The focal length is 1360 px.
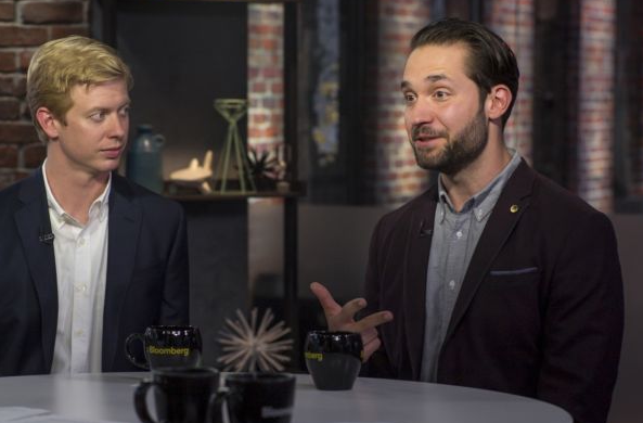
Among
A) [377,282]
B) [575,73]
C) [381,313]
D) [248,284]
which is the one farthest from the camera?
[575,73]

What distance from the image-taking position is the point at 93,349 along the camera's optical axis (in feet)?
8.49

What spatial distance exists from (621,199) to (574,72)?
75cm

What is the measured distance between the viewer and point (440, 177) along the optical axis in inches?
99.2

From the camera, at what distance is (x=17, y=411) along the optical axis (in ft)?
5.95

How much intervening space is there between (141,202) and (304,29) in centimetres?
349

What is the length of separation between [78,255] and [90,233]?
5 centimetres

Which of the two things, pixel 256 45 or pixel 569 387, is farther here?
pixel 256 45

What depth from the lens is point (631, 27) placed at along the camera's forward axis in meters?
6.87

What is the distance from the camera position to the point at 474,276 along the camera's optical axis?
2.37 metres

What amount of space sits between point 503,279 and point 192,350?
1.98 feet

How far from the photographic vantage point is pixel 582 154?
6.93m

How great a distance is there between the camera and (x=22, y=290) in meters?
2.55

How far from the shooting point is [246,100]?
14.5 feet

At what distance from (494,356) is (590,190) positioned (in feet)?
15.5

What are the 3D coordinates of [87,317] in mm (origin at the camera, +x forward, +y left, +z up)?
(2565, 443, -200)

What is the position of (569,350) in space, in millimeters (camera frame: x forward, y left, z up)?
(2281, -418, -234)

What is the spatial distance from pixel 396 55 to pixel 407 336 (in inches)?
165

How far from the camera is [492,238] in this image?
239 centimetres

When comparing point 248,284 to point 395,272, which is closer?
point 395,272

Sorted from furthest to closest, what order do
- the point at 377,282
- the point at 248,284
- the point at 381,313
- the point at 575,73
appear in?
the point at 575,73 → the point at 248,284 → the point at 377,282 → the point at 381,313

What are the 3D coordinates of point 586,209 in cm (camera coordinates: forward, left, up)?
(237, -46, 0)

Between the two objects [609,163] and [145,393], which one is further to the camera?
[609,163]
